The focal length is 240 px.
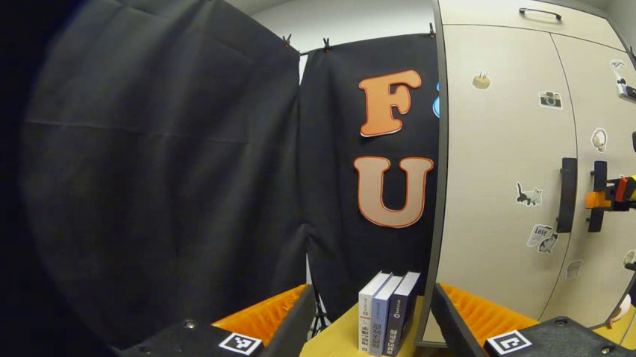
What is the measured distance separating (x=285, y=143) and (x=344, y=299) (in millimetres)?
1024

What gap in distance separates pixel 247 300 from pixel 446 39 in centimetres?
121.8

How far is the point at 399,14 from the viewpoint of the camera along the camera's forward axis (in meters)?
1.186

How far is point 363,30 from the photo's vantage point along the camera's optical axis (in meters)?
1.314

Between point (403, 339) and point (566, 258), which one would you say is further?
point (403, 339)

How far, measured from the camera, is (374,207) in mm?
1077

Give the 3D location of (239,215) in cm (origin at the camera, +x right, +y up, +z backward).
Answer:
(-32.0, -16.8, -91.9)

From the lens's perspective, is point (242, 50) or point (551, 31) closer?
point (551, 31)

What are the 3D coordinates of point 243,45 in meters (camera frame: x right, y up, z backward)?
(-0.367, 0.640, -0.866)

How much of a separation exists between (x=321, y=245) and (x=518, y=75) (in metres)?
1.184

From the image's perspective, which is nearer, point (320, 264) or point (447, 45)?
point (447, 45)

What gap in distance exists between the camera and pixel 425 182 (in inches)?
36.88

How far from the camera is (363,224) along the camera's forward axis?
1.122 metres

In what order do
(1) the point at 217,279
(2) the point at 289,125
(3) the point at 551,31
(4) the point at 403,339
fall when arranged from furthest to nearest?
(2) the point at 289,125, (1) the point at 217,279, (4) the point at 403,339, (3) the point at 551,31

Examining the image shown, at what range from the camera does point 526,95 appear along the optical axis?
289 mm

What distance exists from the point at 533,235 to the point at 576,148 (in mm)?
206

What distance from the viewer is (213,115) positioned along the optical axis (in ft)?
2.655

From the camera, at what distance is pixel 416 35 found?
3.174 ft

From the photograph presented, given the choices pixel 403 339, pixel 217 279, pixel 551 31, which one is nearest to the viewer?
pixel 551 31

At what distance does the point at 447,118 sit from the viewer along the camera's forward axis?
15.18 inches

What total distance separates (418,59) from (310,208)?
102.3 cm

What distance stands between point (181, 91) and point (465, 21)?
85.6 centimetres

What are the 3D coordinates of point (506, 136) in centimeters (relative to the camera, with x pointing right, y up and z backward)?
(32.8, 8.6, -31.8)
